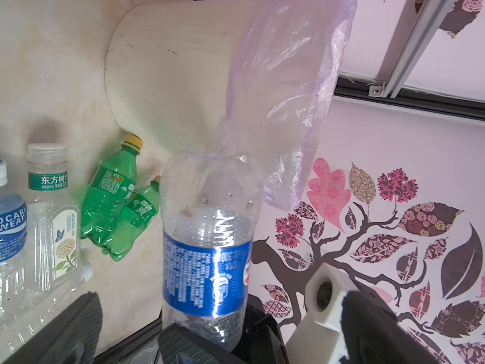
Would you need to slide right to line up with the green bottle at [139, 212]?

nope

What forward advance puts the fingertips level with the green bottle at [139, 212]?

30.4cm

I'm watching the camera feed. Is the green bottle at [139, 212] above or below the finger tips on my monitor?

above

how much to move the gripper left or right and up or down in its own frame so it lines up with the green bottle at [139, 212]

left 13.4cm and down 18.6cm

